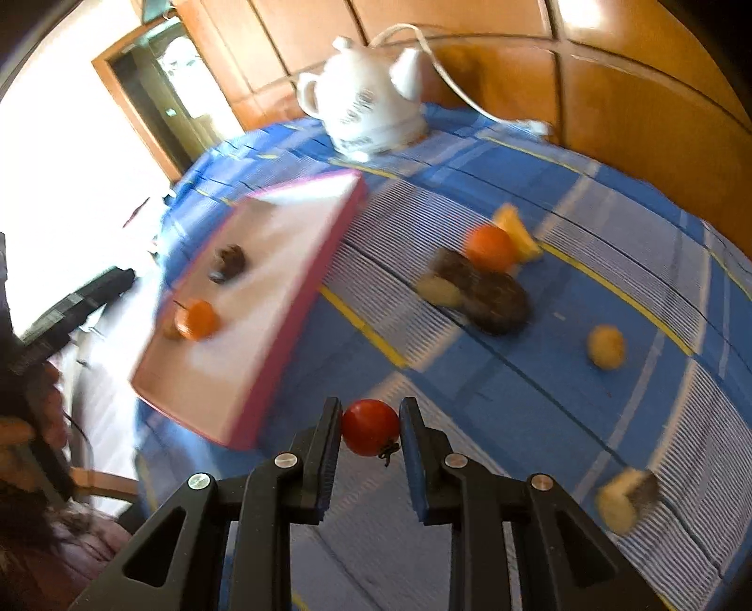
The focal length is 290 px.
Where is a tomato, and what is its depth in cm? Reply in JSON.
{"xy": [371, 426], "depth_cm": 10.8}
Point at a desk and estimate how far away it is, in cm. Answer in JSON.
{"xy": [540, 385], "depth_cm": 15.2}
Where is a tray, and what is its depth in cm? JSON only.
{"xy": [301, 281], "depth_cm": 21.2}
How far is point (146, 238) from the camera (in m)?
1.669
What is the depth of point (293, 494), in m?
0.067
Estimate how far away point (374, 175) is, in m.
0.325
